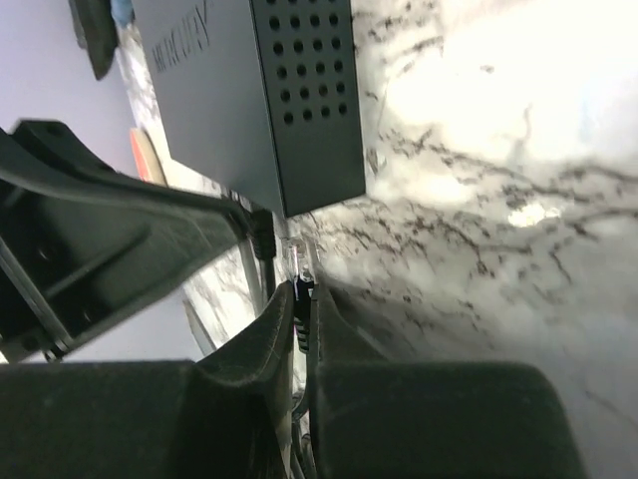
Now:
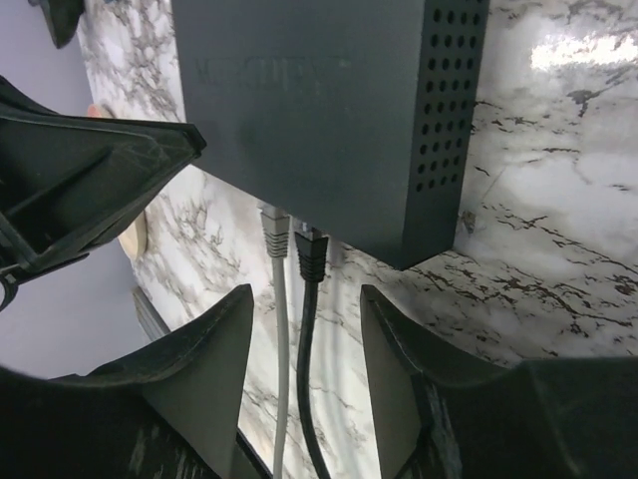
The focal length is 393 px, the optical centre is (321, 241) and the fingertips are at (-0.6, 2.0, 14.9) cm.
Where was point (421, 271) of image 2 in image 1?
[348, 230]
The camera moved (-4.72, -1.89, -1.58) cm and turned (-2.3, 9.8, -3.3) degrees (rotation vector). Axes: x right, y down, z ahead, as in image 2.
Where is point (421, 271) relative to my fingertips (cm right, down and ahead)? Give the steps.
Same point in image 1: (348, 230)
Lens distortion: small
Corrected for the turn = (348, 230) rotated by (2.3, -9.8, 3.3) degrees = (282, 214)
Parallax in x = 282 - 421 = -139 px
Pixels from centre = 282 - 321 = -39 px
Depth = (focal length * move right - pixels from centre * move ahead) / parallax = (393 * (-4.72) - (-39) * (-1.58)) / (-139) = (-1854.96 - 61.62) / (-139) = -1916.58 / (-139) = 13.8 cm
Right of the camera = (x - centre x) * depth / focal length = (421 - 321) * 13.8 / 393 = 3.5 cm
Down from the camera = (y - centre y) * depth / focal length = (271 - 241) * 13.8 / 393 = 1.1 cm
From the fingertips = (right, down, depth) - fingertips = (3.5, 1.1, 13.8) - (-0.6, 2.0, 14.9) = (4.1, -0.9, -1.1) cm
Between the fingers? maybe
